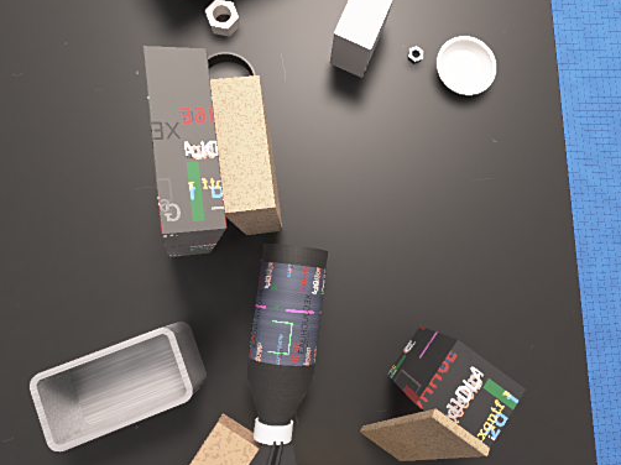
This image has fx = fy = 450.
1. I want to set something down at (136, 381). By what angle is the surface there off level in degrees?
0°
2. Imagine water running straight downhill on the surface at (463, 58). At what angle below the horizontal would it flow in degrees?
0°
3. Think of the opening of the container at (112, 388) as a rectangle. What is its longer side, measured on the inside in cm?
9.6 centimeters
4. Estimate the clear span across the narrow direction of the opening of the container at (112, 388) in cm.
4.8 centimeters
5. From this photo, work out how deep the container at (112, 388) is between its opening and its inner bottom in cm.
4.7 centimeters
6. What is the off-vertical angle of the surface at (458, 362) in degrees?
90°
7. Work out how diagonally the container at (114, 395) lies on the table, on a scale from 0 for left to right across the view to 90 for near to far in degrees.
20°
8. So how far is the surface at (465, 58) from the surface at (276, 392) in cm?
34.8 centimeters
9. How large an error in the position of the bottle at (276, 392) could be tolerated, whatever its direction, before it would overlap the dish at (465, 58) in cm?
19.3 centimeters
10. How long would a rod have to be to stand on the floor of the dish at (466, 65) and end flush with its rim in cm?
0.9 centimeters
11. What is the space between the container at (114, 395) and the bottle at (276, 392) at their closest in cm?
3.6 centimeters
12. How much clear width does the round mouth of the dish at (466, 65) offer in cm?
5.1 centimeters
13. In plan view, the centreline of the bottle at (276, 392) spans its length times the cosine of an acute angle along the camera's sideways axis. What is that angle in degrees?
83°
